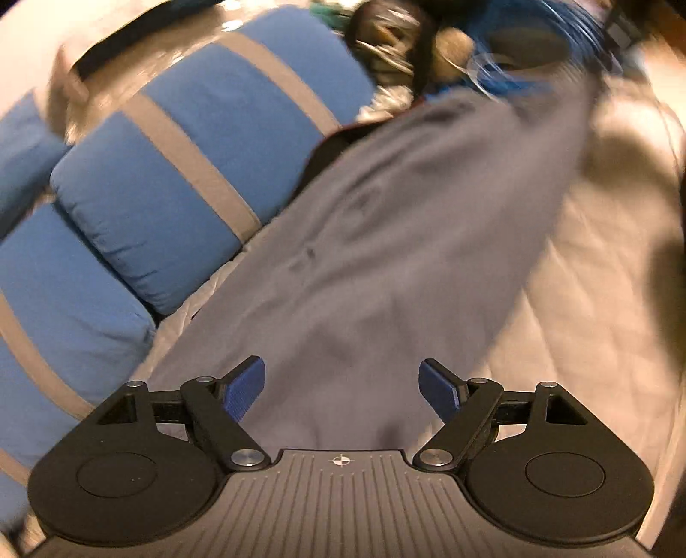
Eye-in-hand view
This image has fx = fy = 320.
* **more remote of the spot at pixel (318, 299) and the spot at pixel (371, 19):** The spot at pixel (371, 19).
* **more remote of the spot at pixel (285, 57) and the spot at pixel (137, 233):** The spot at pixel (285, 57).
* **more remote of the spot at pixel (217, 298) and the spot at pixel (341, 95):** The spot at pixel (341, 95).
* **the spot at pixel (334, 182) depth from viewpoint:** 41.2 cm.
